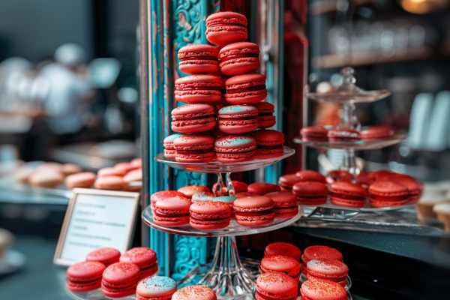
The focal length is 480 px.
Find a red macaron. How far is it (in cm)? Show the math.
Position in the image: (199, 88)
Edges: (178, 89), (220, 88)
Size in the image = sqrt((220 - 178)^2 + (89 - 88)^2) = 42 px
Real size ≈ 4.5 cm
Depth = focal length * real size / size in the image = 480 * 4.5 / 42 = 51.4 cm
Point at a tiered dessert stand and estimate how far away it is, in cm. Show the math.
Position in the image: (351, 122)
Edges: (342, 70), (366, 209)
Size in the image = sqrt((366 - 342)^2 + (209 - 70)^2) = 141 px
Real size ≈ 20.9 cm
Depth = focal length * real size / size in the image = 480 * 20.9 / 141 = 71.1 cm
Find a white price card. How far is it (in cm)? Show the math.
Position in the image: (96, 223)
Edges: (53, 258), (138, 193)
Size in the image = sqrt((138 - 53)^2 + (258 - 193)^2) = 107 px
Real size ≈ 15.1 cm
Depth = focal length * real size / size in the image = 480 * 15.1 / 107 = 67.7 cm
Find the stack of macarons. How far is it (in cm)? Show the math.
Position in the image: (222, 99)
Edges: (222, 162), (223, 12)
Size in the image = sqrt((223 - 222)^2 + (162 - 12)^2) = 150 px
Real size ≈ 16.1 cm
Depth = focal length * real size / size in the image = 480 * 16.1 / 150 = 51.5 cm
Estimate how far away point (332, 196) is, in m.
0.65
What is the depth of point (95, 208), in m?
0.69
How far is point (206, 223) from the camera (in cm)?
49.7
